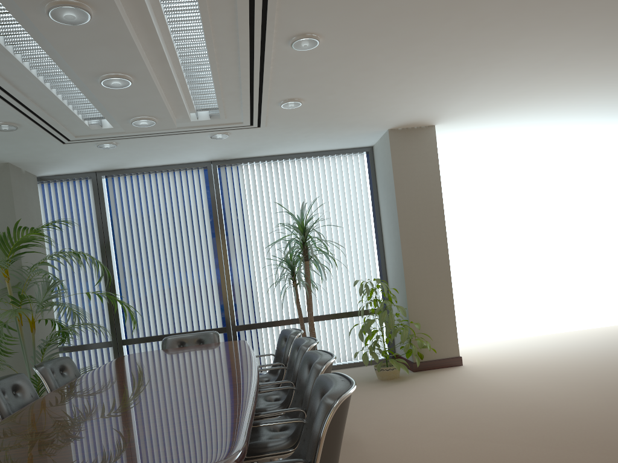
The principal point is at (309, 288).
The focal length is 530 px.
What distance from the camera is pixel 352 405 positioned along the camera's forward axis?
212 inches

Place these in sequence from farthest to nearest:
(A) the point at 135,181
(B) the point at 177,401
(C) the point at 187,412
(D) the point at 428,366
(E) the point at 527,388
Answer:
1. (A) the point at 135,181
2. (D) the point at 428,366
3. (E) the point at 527,388
4. (B) the point at 177,401
5. (C) the point at 187,412

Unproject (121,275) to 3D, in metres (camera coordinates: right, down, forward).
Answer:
(-2.55, -0.17, 7.21)

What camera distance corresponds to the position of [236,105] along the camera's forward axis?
198 inches

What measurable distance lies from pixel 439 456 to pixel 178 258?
4773 millimetres

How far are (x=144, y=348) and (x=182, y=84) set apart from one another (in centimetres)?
399

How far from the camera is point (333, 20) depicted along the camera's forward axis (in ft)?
11.7

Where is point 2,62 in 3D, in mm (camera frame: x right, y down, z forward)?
(-2083, -1533, 3620)

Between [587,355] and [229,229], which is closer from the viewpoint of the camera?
[587,355]

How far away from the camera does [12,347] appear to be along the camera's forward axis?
242 inches

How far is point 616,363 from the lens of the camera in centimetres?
591

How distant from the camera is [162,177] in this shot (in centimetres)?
728

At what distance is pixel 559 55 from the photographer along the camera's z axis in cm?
471

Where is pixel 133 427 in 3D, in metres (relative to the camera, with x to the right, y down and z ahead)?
(-0.83, 0.66, 2.51)

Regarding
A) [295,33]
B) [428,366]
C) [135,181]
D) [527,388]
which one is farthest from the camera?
[135,181]

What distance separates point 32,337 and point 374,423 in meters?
3.62

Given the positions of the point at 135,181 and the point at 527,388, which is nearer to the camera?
the point at 527,388

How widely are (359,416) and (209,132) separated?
3.38 m

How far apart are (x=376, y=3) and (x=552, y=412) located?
135 inches

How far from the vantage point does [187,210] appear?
728 cm

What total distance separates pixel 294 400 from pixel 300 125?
11.5 ft

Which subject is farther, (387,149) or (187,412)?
(387,149)

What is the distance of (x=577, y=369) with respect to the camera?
580 cm
